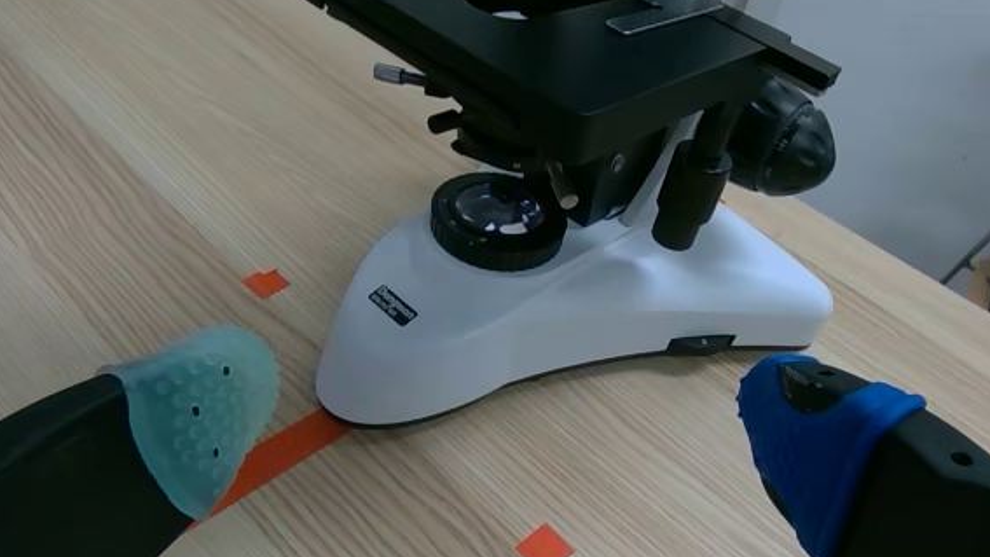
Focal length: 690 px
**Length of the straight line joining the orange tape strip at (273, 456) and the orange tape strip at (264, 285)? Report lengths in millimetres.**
116

